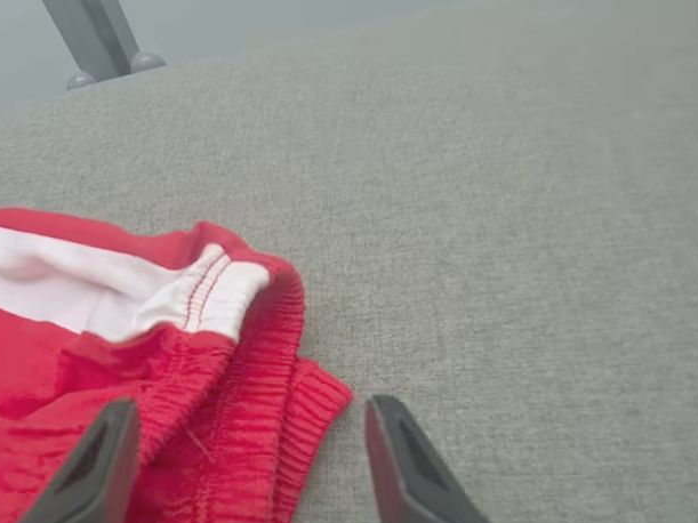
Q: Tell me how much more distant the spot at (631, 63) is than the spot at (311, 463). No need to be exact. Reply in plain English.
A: 11 cm, approximately.
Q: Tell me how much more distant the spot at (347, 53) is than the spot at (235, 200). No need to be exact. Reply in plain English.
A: 7 cm, approximately.
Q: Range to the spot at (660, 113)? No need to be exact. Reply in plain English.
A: It's about 22 cm away.
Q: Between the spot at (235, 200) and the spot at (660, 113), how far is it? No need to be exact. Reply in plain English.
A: About 15 cm apart.
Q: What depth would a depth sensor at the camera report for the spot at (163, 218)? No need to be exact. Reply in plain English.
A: About 22 cm.
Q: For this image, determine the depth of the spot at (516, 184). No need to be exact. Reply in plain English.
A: Estimated at 20 cm.
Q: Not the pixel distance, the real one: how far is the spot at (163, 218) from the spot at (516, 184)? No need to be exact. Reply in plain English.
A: The distance is about 13 cm.
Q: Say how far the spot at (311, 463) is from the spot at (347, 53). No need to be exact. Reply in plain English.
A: They're about 22 cm apart.
